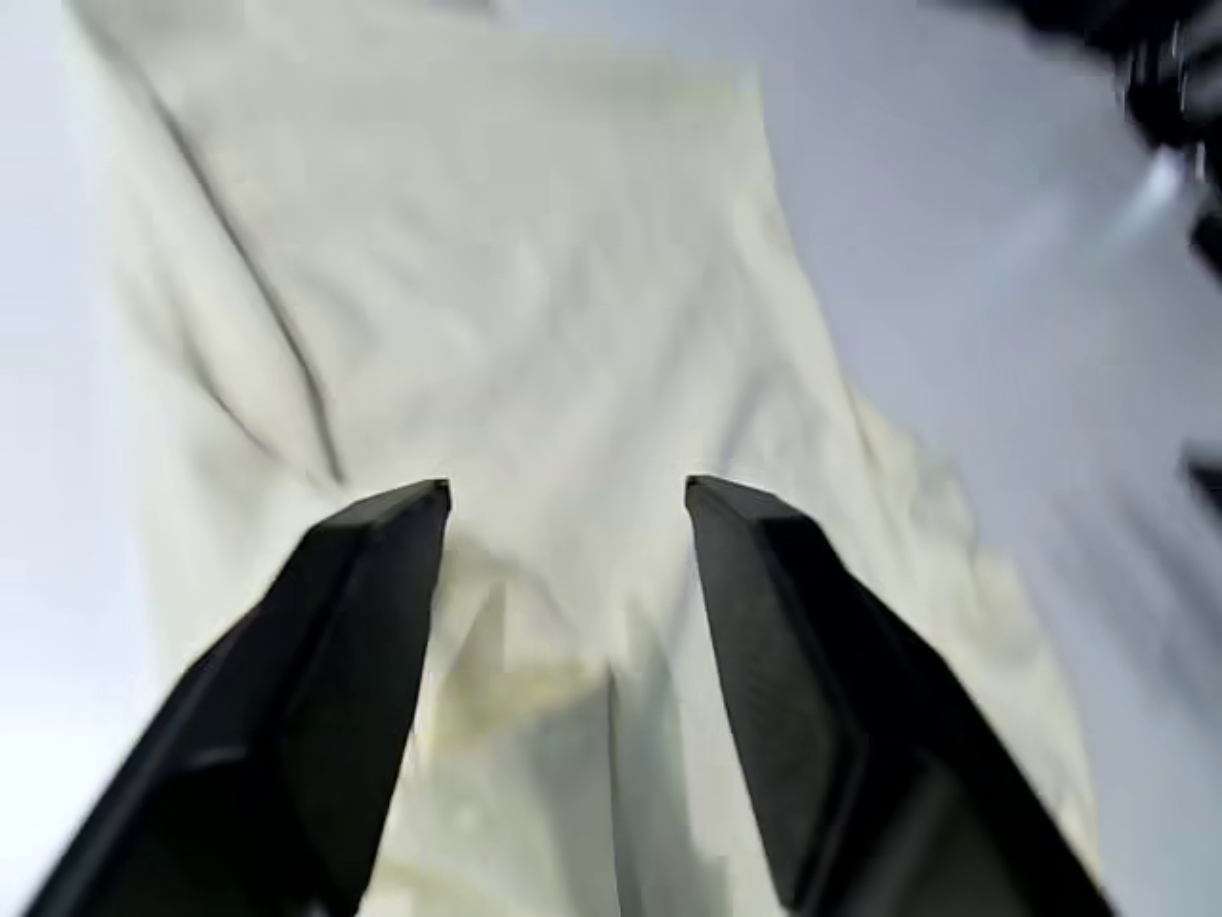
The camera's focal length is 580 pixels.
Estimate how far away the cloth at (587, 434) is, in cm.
23.5
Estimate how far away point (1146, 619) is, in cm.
31.1
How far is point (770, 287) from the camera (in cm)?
31.0
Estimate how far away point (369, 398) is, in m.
0.199
